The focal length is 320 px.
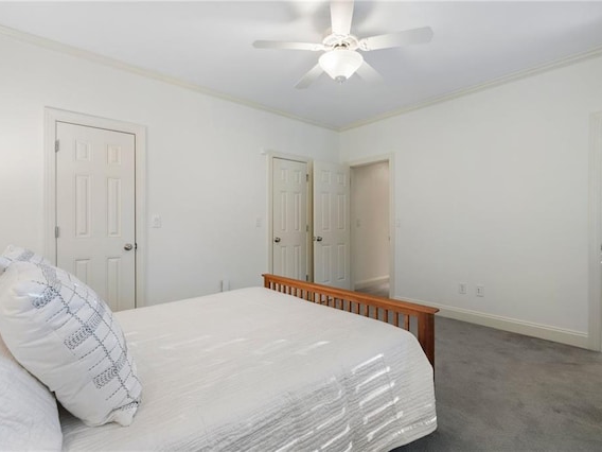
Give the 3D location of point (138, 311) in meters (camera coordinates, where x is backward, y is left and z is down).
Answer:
(-1.99, 0.99, 0.52)

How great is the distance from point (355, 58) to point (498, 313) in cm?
286

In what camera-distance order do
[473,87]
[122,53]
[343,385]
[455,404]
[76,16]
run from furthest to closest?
[473,87] > [122,53] > [76,16] > [455,404] > [343,385]

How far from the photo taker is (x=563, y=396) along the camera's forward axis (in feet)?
6.41

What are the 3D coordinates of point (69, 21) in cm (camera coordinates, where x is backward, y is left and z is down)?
(-238, 167, -148)

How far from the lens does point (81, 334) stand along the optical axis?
34.9 inches

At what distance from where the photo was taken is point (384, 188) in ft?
19.3

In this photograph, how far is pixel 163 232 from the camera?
3.23m

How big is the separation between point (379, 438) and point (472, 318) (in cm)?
262

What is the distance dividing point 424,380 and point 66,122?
3239 mm

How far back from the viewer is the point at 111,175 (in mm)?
2955

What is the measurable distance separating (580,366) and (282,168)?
11.6ft

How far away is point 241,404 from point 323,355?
0.41 metres

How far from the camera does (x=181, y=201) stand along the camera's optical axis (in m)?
3.35

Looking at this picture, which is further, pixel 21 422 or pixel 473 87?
pixel 473 87

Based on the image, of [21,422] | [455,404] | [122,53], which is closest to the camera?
[21,422]

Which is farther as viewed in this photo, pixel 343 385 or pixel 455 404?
pixel 455 404

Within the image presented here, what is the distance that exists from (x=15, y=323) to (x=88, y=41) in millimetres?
2676

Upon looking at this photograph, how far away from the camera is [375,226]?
5.72 metres

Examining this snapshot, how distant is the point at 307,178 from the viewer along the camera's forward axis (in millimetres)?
4461

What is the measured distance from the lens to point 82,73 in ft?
9.15

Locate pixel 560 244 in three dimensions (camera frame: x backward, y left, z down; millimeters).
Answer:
(-2811, -2400, 172)

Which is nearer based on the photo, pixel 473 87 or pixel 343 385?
pixel 343 385
